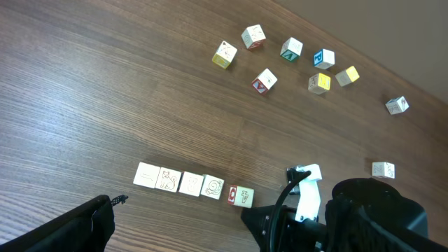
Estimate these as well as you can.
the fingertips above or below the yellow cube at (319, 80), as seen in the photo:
below
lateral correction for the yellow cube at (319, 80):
right
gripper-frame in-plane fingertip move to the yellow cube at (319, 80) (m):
right by 0.189, down by 0.045
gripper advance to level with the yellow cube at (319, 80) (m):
0.376
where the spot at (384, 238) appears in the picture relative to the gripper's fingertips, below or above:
below
